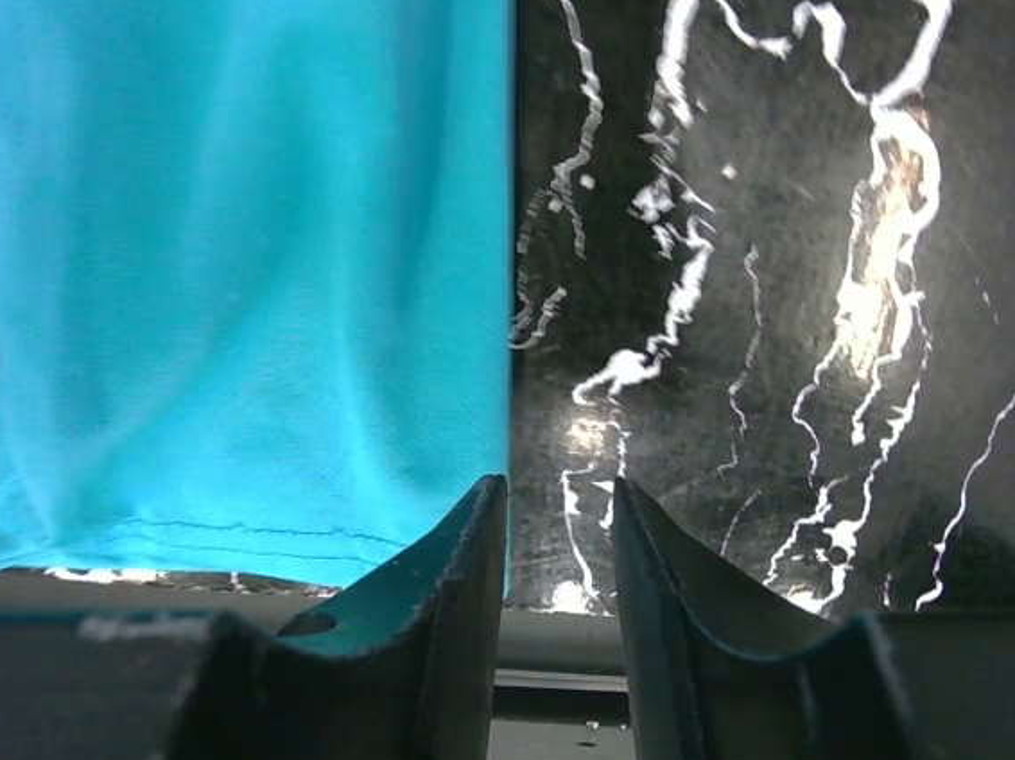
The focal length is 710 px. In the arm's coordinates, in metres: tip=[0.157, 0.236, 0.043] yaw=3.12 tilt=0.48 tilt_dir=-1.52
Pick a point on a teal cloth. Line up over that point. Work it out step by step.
Teal cloth: at (248, 162)
Spot straight below the gripper: (563, 425)
Offset right in the image ≈ -0.060 m
Offset up in the image ≈ 0.067 m
Image right, in the arm's axes = (cos(yaw), sin(yaw)) = (cos(3.12), sin(3.12)) = (-1.000, 0.022)
Image up, in the arm's axes = (-sin(yaw), cos(yaw)) = (-0.022, -1.000)
Move = offset right · image right + offset up · image up = -0.060 · (-1.000, 0.022) + 0.067 · (-0.022, -1.000) = (0.059, -0.068) m
Goal = tip + move = (0.157, 0.236) + (0.059, -0.068) = (0.216, 0.168) m
Distance to move = √(0.059² + (-0.068)²) = 0.090 m
Already lined up (within 0.02 m)? 0.090 ≥ 0.02, so no
